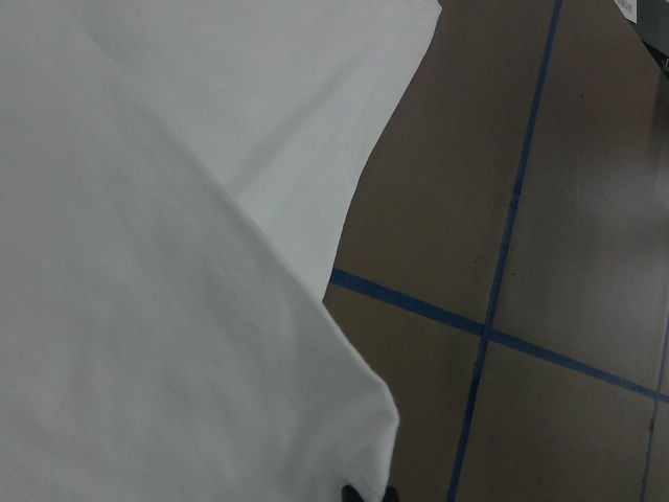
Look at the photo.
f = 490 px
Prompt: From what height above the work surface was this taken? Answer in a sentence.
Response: The lens's height over the work surface is 242 mm.

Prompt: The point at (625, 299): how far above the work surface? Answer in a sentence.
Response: The point at (625, 299) is 0 mm above the work surface.

